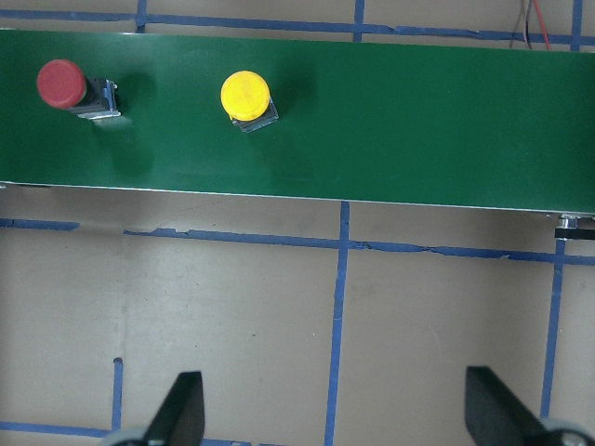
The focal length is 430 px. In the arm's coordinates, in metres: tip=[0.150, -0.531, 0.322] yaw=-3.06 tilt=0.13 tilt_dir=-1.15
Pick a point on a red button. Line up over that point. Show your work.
Red button: at (62, 83)
Where the gripper would land: (324, 283)
Offset right in the image: about -0.211 m
Offset up in the image: about 0.181 m
Image right, in the arm's axes = (cos(yaw), sin(yaw)) = (cos(-3.06), sin(-3.06)) = (-0.997, -0.082)
Image up, in the arm's axes = (-sin(yaw), cos(yaw)) = (0.082, -0.997)
Move = offset right * image right + offset up * image up = -0.211 * (-0.997, -0.082) + 0.181 * (0.082, -0.997) = (0.225, -0.163) m
New position = tip + move = (0.150, -0.531) + (0.225, -0.163) = (0.375, -0.694) m
Distance to move = sqrt(0.225^2 + (-0.163)^2) = 0.278 m
Already lined up (within 0.02 m)? 0.278 >= 0.02, so no
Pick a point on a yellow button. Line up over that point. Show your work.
Yellow button: at (245, 94)
Where the gripper would land: (324, 283)
Offset right in the image: about -0.063 m
Offset up in the image: about 0.170 m
Image right, in the arm's axes = (cos(yaw), sin(yaw)) = (cos(-3.06), sin(-3.06)) = (-0.997, -0.082)
Image up, in the arm's axes = (-sin(yaw), cos(yaw)) = (0.082, -0.997)
Move = offset right * image right + offset up * image up = -0.063 * (-0.997, -0.082) + 0.170 * (0.082, -0.997) = (0.077, -0.164) m
New position = tip + move = (0.150, -0.531) + (0.077, -0.164) = (0.227, -0.695) m
Distance to move = sqrt(0.077^2 + (-0.164)^2) = 0.181 m
Already lined up (within 0.02 m)? 0.181 >= 0.02, so no
